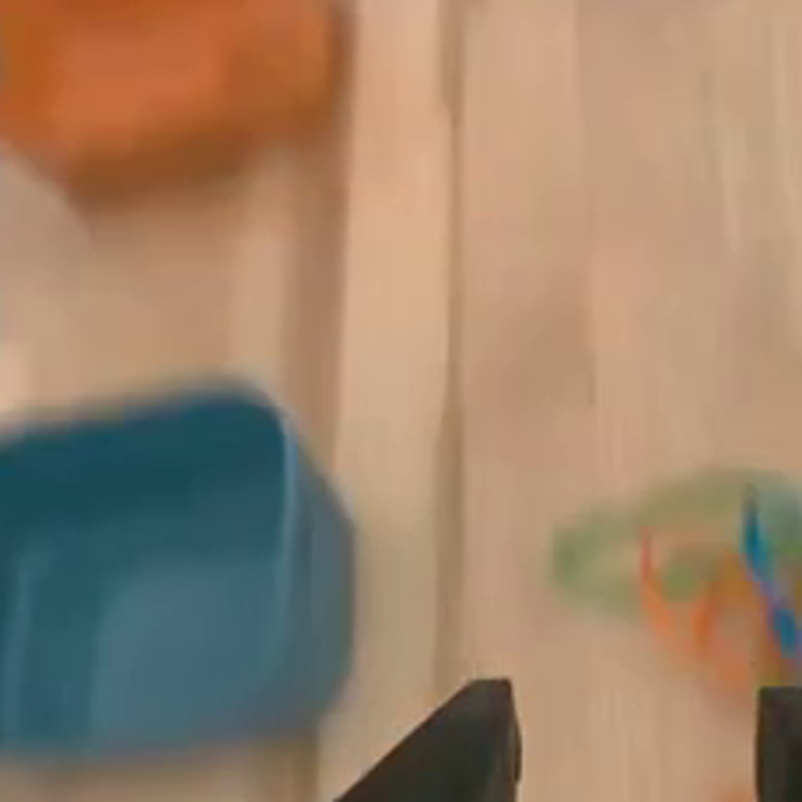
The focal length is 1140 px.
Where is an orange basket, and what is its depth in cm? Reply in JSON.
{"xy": [145, 8], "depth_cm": 49.8}
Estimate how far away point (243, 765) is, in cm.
36.0
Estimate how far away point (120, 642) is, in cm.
39.1
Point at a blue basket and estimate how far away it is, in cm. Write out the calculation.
Location: (127, 544)
Edges: (79, 421), (107, 749)
Apparent size = sqrt((107 - 79)^2 + (749 - 421)^2) = 329 px
Physical size: about 11.0 cm
Distance = focal length * physical size / apparent size = 1140 * 11.0 / 329 = 38.1 cm
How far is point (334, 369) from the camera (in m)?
0.409
